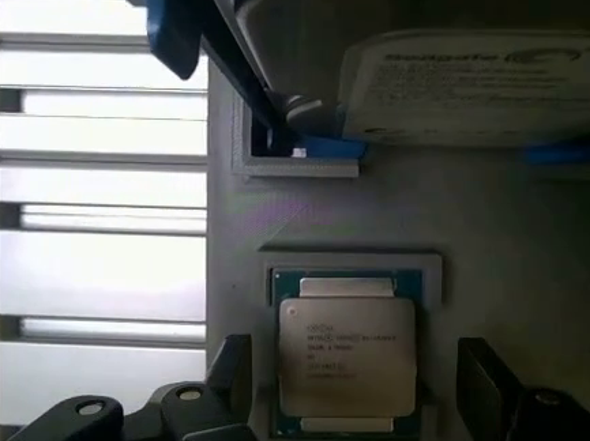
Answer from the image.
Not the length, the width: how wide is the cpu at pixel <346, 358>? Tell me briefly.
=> Approximately 1.7 in.
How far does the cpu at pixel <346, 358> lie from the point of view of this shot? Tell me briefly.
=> Roughly 6.4 in from the viewpoint.
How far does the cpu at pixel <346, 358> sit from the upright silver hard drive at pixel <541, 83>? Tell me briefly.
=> I get 4.5 in.
